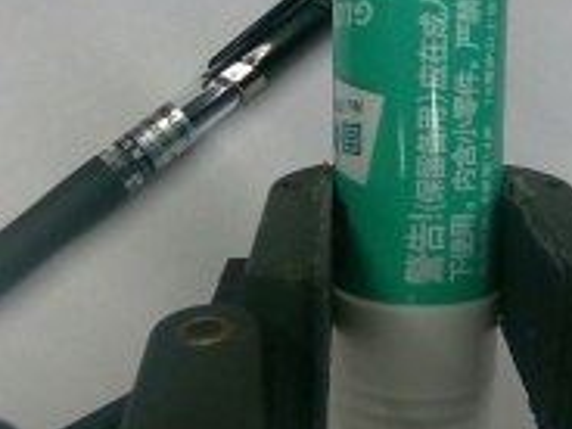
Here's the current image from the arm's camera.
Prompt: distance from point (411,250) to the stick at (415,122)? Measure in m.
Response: 0.017

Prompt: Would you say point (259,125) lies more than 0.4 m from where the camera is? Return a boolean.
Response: False

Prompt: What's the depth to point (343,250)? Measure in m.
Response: 0.092

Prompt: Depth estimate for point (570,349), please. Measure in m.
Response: 0.070

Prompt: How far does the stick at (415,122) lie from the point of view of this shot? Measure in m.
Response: 0.082

